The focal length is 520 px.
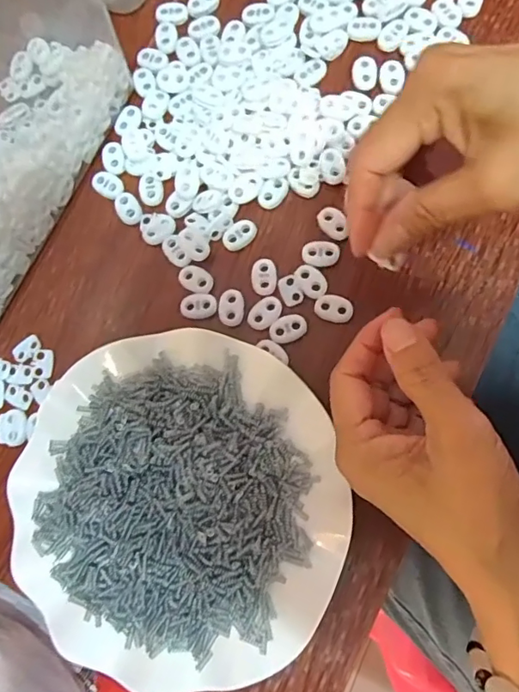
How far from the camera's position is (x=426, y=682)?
0.458 m

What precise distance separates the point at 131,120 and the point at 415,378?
0.259m

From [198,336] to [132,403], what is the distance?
0.176ft

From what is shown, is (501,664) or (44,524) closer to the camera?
(501,664)

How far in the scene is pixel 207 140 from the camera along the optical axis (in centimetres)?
33.0

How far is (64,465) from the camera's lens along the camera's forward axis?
11.69 inches

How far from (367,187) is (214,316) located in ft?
0.422

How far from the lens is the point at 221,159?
12.89 inches

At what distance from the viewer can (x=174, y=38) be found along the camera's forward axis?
356mm

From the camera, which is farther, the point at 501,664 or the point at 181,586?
the point at 181,586

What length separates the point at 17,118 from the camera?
35.7cm

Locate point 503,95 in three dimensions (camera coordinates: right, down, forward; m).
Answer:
(0.093, -0.095, 0.196)

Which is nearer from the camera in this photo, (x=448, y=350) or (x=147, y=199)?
(x=448, y=350)

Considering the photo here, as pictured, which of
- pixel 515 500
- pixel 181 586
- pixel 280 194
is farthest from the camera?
pixel 280 194

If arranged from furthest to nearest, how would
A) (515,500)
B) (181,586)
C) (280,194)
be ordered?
1. (280,194)
2. (181,586)
3. (515,500)

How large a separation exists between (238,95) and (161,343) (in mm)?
170

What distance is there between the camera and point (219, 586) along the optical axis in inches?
10.88

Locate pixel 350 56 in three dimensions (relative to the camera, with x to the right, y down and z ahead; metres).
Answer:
(0.061, -0.196, 0.348)

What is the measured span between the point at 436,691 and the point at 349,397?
1.199ft

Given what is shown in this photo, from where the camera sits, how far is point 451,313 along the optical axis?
30.7cm

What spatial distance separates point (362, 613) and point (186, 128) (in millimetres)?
314

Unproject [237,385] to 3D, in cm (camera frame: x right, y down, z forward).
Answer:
(-1.3, 2.2, 29.7)

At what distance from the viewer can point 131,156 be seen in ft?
1.121
